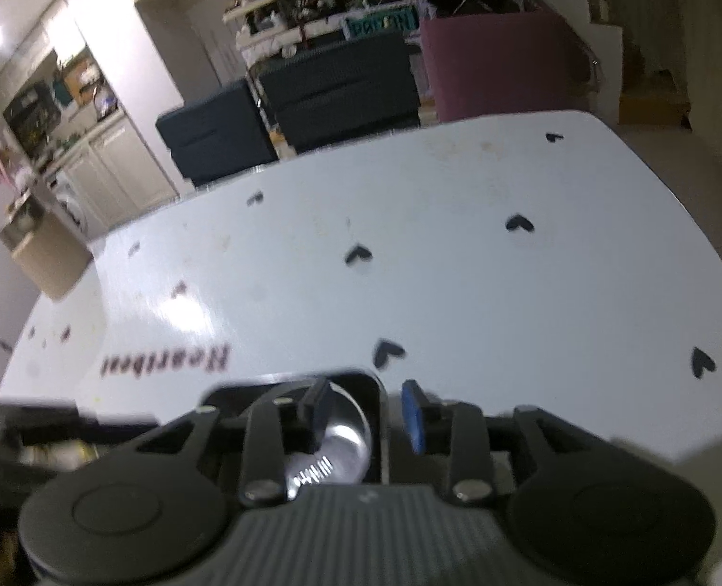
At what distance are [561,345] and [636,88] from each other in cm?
238.7

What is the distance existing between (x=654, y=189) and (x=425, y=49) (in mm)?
1451

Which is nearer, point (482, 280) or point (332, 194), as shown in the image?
point (482, 280)

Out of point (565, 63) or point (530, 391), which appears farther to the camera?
point (565, 63)

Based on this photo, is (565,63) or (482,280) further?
(565,63)

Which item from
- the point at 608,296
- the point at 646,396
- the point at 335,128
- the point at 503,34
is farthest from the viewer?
the point at 503,34

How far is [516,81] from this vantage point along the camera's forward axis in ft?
4.388

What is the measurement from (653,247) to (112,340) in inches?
24.39

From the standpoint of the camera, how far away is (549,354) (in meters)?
0.222

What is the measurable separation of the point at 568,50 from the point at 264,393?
192.0cm

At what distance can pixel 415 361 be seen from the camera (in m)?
0.251

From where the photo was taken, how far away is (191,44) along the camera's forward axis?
1.651 metres

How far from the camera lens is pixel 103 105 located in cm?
168.1

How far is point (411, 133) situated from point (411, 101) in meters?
0.441

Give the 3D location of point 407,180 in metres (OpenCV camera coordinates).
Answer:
(0.053, -0.130, 0.396)

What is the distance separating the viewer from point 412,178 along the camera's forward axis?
396 millimetres

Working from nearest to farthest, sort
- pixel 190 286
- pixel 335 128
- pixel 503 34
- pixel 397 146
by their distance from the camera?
pixel 190 286
pixel 397 146
pixel 335 128
pixel 503 34

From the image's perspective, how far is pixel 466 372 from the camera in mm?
234

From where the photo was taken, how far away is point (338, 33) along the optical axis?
4.744ft

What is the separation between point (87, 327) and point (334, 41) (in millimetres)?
1720

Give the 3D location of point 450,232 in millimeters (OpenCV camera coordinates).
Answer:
(84, -57, 323)

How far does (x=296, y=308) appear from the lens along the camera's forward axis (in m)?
0.319

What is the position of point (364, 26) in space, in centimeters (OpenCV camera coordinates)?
(0.8, -131.1, 138.9)
